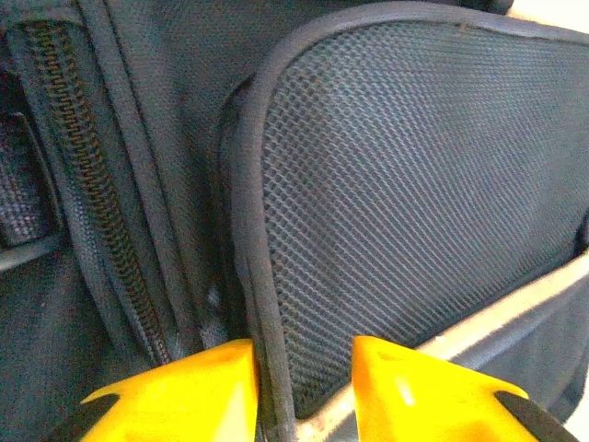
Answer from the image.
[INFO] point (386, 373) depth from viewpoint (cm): 6.9
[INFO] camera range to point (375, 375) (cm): 6.9
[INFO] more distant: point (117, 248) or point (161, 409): point (117, 248)
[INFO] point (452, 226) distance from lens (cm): 11.8
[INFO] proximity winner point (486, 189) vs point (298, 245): point (298, 245)
